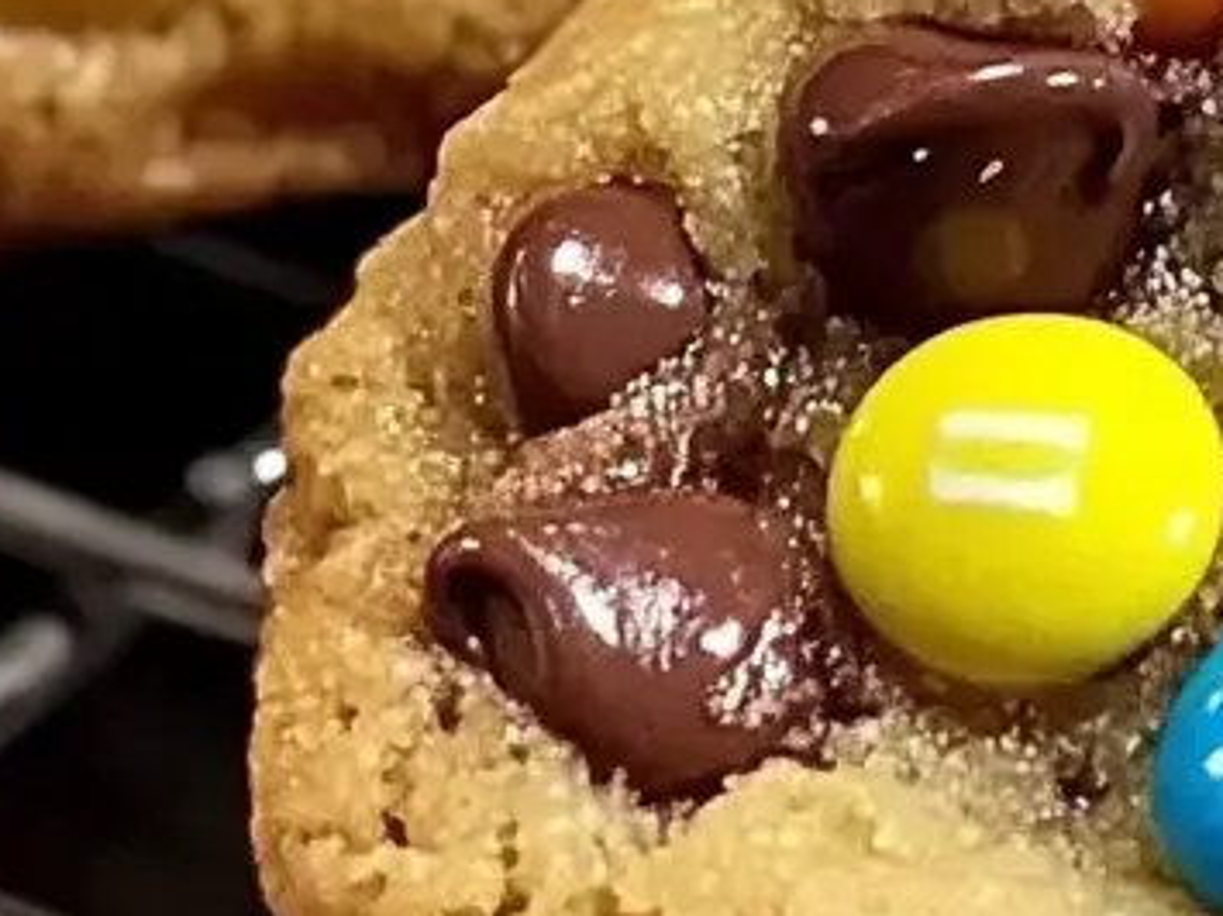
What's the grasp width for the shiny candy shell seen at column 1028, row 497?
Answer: 0.013 meters
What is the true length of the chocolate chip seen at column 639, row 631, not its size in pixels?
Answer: 0.014 meters
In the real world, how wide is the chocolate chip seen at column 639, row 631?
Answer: 0.010 meters
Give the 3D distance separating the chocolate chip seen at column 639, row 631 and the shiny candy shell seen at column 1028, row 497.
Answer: 0.014 meters
